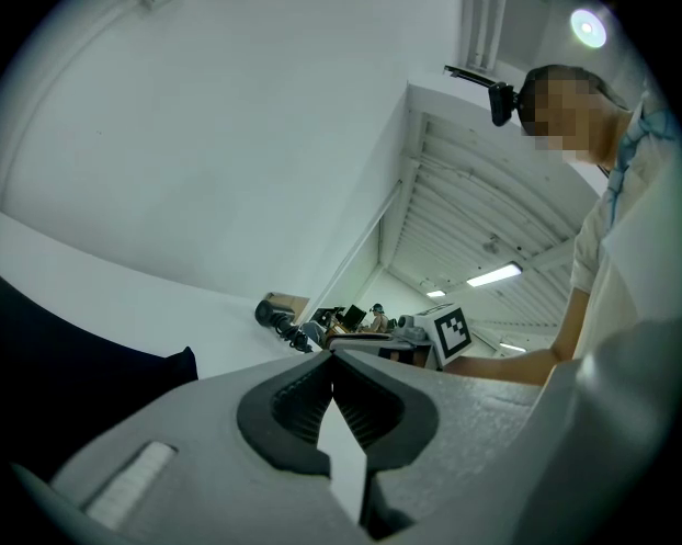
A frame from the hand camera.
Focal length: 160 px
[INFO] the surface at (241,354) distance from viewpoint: 28cm.
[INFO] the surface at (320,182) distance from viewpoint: 75cm.
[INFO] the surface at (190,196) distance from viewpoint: 32cm.
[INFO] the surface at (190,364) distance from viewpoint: 17cm.
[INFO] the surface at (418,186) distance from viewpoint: 192cm.
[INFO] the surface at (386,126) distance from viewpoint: 88cm.
